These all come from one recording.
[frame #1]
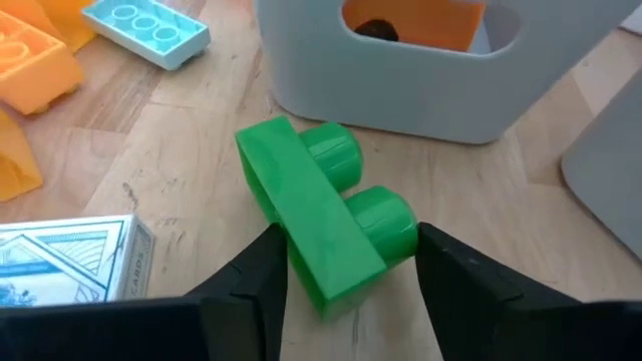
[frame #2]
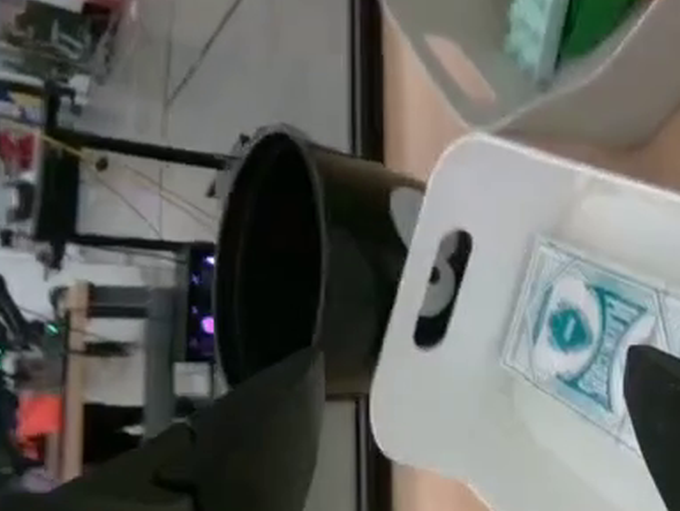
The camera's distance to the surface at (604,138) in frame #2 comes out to 22.1 cm.
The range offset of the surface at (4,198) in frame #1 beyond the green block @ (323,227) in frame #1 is 4.0 cm.
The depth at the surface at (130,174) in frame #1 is 13.6 cm.
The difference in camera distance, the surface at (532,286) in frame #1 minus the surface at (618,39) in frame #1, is -15.9 cm.
